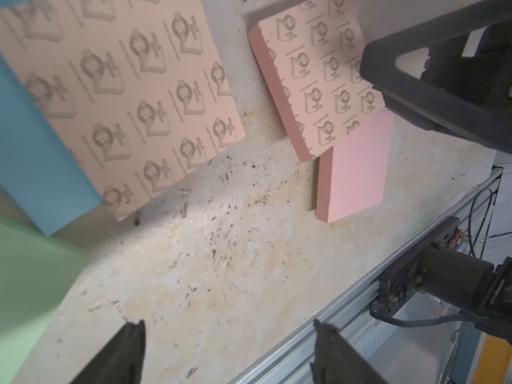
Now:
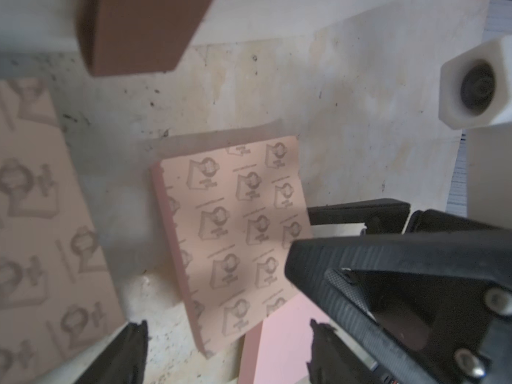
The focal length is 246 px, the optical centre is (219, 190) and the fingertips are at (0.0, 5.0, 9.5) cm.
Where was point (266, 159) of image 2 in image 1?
[329, 9]
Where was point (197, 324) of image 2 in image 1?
[302, 137]
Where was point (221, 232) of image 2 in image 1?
[306, 72]
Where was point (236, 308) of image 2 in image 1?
[325, 127]
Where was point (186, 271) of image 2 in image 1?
[289, 101]
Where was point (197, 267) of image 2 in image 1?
[294, 98]
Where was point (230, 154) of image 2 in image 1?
[302, 9]
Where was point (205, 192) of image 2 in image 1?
[290, 43]
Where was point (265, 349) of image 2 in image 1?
[335, 183]
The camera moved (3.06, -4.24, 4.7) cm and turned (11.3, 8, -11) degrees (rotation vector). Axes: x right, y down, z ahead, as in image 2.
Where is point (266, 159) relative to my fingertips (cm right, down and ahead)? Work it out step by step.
Match in image 1: (329, 9)
Lens distortion: small, but non-square pixels can throw off triangulation
Depth ≈ 11.1 cm
Right of the camera = (x - centre x) * depth / focal length = (266 - 219) * 11.1 / 246 = 2.1 cm
Down from the camera = (y - centre y) * depth / focal length = (159 - 190) * 11.1 / 246 = -1.4 cm
Offset = (right, down, depth) - fingertips = (2.1, -1.4, 11.1) - (0.0, 5.0, 9.5) = (2.1, -6.4, 1.6) cm
Between the fingers? no
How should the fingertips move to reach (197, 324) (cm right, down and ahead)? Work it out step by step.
Match in image 1: (302, 137)
Lens distortion: small, but non-square pixels can throw off triangulation
Depth ≈ 9.2 cm
Right of the camera ≈ -0.8 cm
Down from the camera ≈ 4.7 cm
Offset = (right, down, depth) - fingertips = (-0.8, 4.7, 9.2) - (0.0, 5.0, 9.5) = (-0.8, -0.3, -0.3) cm
Between the fingers? yes
